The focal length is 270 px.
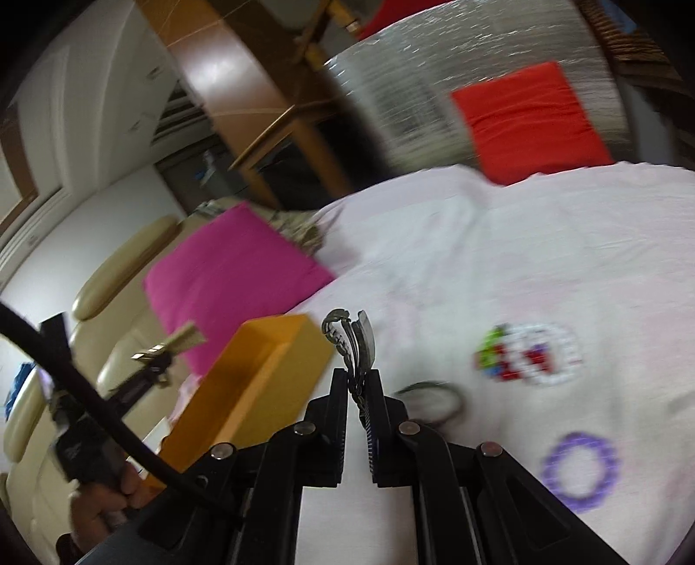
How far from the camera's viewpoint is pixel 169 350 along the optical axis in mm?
248

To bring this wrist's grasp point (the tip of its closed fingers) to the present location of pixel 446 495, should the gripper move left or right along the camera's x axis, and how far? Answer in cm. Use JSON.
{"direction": "right", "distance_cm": 2.1}

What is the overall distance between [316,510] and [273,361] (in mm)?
266

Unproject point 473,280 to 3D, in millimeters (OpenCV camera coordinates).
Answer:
(149, -31, 303)

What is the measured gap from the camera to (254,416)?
0.246m

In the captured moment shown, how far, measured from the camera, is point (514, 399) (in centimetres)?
16.9

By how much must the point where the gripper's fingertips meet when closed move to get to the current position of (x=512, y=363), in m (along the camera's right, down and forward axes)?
(0.127, 0.010, 0.052)

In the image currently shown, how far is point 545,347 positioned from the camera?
0.181 metres

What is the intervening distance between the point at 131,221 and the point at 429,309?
4566 mm

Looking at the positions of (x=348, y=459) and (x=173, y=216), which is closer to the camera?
(x=348, y=459)

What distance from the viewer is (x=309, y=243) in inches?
25.51

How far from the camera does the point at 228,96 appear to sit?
2.436 feet

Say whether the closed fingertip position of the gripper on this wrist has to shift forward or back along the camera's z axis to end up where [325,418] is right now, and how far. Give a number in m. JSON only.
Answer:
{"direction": "back", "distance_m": 0.045}

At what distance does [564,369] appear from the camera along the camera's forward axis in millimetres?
156

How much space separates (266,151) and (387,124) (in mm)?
471

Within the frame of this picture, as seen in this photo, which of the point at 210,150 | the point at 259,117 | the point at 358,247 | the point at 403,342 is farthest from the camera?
the point at 210,150

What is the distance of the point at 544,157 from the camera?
461 millimetres

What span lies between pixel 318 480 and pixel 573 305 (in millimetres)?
251

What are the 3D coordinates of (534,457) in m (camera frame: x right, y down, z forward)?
(0.123, 0.102, 0.127)

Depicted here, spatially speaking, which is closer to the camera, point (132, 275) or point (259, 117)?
point (132, 275)

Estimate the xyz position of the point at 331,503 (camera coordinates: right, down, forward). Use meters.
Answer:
(-0.017, 0.167, 0.180)

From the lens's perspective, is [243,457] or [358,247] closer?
[243,457]

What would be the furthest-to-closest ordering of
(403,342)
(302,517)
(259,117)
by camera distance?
(259,117) → (403,342) → (302,517)

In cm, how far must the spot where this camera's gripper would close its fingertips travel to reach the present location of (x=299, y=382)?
18.2

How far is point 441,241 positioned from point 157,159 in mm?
5068

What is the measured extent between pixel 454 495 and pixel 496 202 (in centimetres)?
53.2

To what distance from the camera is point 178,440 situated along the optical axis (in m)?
0.327
